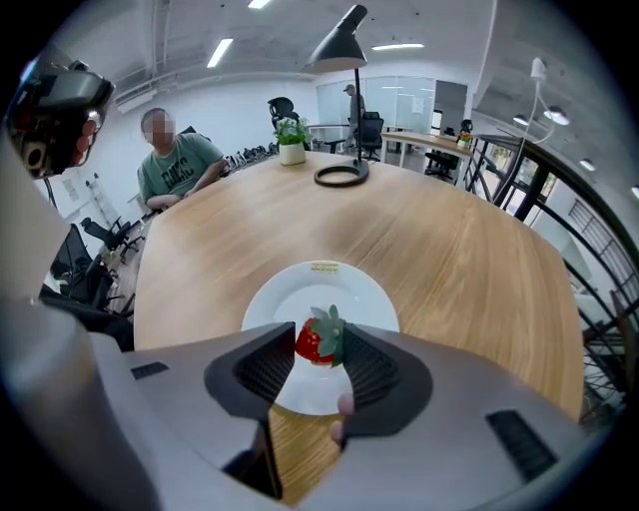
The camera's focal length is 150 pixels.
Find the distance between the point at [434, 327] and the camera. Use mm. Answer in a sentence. It's about 127 mm away.
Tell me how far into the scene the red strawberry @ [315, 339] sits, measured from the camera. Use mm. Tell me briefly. Looks like 105 mm.
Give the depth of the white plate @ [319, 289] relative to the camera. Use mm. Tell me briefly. About 171 mm from the camera.
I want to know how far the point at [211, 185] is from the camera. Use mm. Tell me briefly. About 526 mm from the camera.
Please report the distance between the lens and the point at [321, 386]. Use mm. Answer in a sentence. The camera is 105 mm from the point at [321, 386].
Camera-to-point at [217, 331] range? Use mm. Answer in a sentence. I'd estimate 144 mm.
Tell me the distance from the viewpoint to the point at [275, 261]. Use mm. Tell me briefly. Somewhere near 209 mm.
